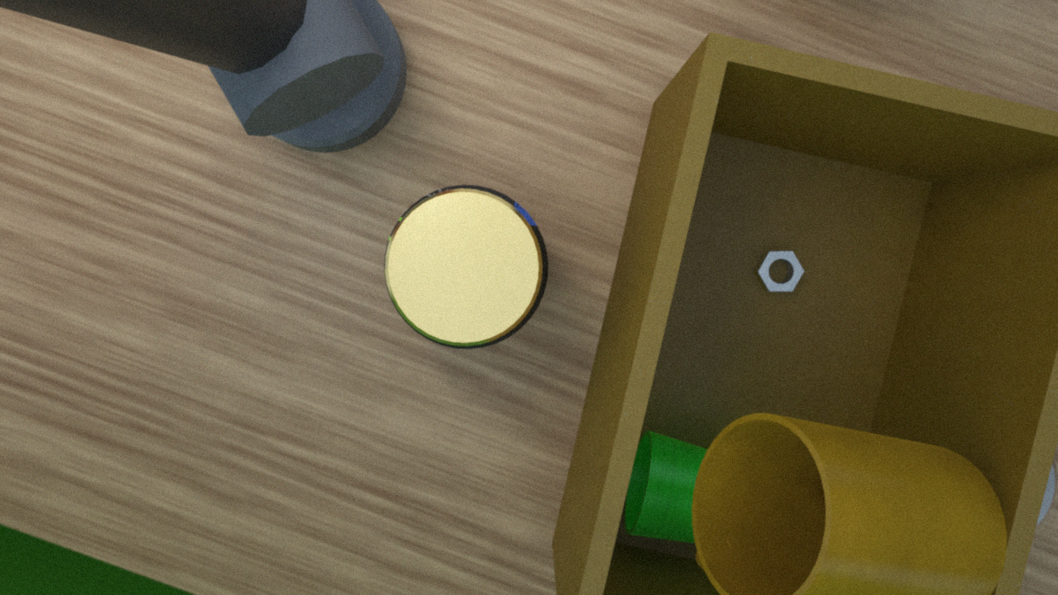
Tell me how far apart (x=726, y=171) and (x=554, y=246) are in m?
0.123

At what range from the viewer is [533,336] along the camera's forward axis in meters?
0.554

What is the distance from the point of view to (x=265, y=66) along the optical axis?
394 mm

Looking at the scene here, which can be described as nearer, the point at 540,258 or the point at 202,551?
the point at 540,258

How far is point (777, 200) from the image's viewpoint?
1.796ft

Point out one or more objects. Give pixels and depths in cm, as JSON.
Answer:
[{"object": "jar", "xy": [466, 267], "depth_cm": 42.8}, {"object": "nut", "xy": [790, 277], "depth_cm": 53.9}]

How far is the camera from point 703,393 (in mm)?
553

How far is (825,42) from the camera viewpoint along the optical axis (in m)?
0.546

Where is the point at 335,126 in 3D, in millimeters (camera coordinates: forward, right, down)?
(513, -119, -105)

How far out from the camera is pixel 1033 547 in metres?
0.561

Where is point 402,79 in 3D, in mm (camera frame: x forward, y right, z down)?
(531, -80, -138)

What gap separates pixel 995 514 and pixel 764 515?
4.16 inches

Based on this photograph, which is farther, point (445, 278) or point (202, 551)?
point (202, 551)

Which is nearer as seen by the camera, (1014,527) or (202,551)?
(1014,527)

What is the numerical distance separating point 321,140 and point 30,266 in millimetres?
219

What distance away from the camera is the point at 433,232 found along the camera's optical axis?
1.403 feet

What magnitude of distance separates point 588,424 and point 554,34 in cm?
25.3

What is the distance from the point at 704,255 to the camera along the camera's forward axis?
0.549 metres
